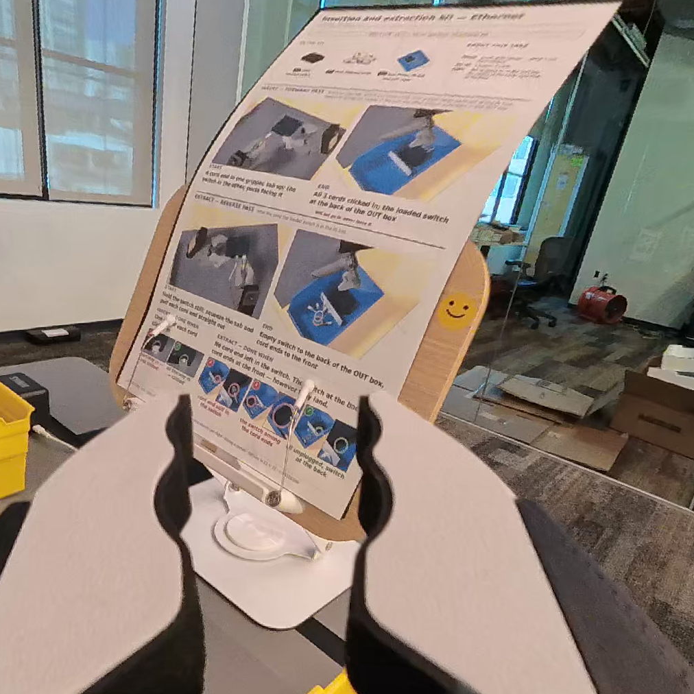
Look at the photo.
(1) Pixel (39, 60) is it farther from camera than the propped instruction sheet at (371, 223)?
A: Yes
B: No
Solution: A: Yes
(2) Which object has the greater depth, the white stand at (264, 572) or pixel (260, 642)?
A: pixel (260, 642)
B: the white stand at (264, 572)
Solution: B: the white stand at (264, 572)
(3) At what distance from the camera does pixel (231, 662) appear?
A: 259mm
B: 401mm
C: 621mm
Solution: B: 401mm
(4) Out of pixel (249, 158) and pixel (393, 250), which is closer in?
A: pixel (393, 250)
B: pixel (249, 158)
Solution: A: pixel (393, 250)
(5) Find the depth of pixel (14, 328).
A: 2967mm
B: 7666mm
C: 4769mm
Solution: A: 2967mm
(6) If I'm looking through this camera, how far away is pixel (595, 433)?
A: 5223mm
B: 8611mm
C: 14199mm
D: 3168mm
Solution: D: 3168mm
